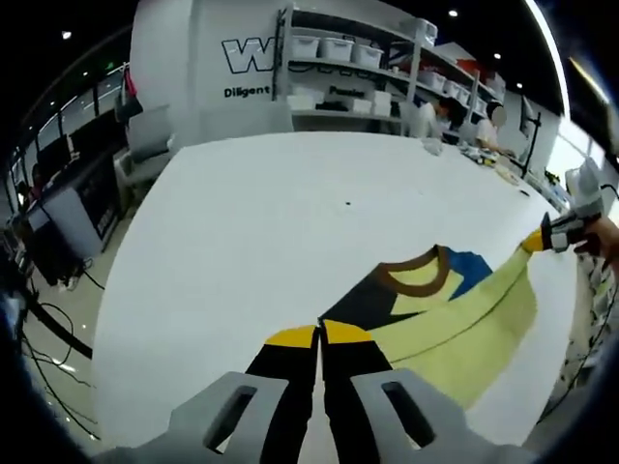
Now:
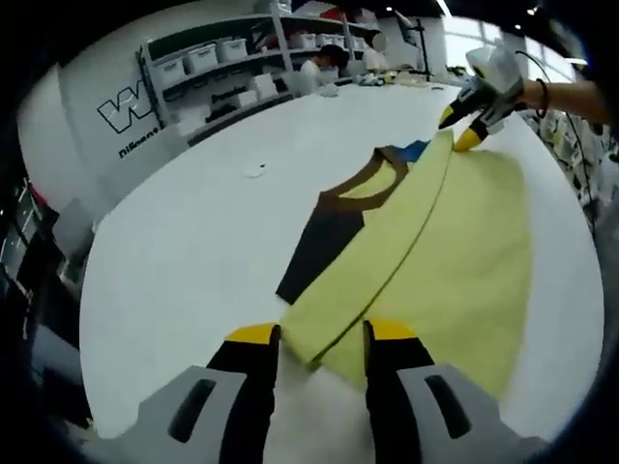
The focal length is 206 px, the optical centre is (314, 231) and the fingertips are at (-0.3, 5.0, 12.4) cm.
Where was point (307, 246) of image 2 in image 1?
[341, 308]
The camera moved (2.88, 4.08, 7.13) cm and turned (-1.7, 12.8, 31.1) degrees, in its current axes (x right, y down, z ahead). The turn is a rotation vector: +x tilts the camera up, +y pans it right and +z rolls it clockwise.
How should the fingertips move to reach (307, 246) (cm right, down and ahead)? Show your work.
Match in image 1: (341, 308)
Lens distortion: too large to triangulate
Estimated depth ~ 18.2 cm
Right of the camera = (x - centre x) * depth / focal length = (307 - 314) * 18.2 / 206 = -0.6 cm
Down from the camera = (y - centre y) * depth / focal length = (246 - 231) * 18.2 / 206 = 1.3 cm
Offset = (right, down, depth) - fingertips = (-0.6, 1.3, 18.2) - (-0.3, 5.0, 12.4) = (-0.3, -3.7, 5.8) cm
Would the fingertips close on that exact spot? no
